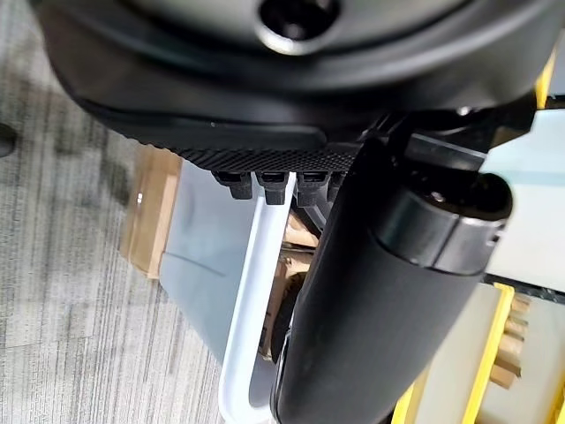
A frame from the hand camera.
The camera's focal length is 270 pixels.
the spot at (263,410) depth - 30.9 cm.
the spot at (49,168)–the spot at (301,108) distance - 64.1 cm.
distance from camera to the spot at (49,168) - 49.6 cm.
